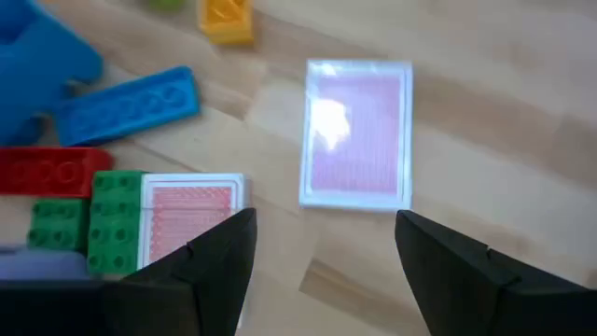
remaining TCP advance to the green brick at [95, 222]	6.7 centimeters
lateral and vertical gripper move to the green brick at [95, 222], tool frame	13.7 centimeters left, 4.1 centimeters down
